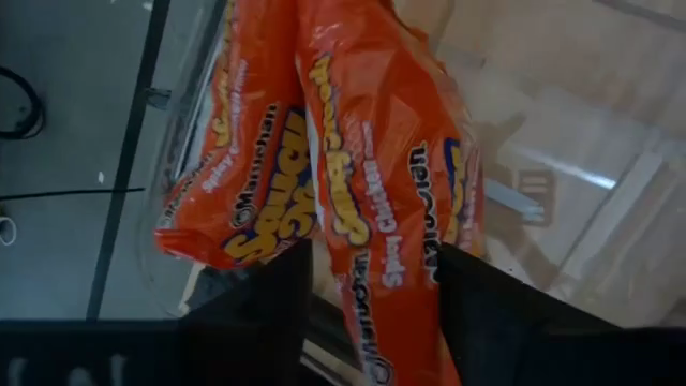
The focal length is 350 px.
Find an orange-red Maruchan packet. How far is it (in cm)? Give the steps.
Pixel: (239, 210)
Edges: (221, 267), (294, 55)
Apparent span = sqrt((294 - 221)^2 + (267 - 55)^2) = 224 px
Actual span ≈ 8.1 cm
Distance = focal length * actual span / apparent span = 350 * 8.1 / 224 = 12.7 cm
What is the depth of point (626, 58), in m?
0.167
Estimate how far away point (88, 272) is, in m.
1.586
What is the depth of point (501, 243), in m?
0.197
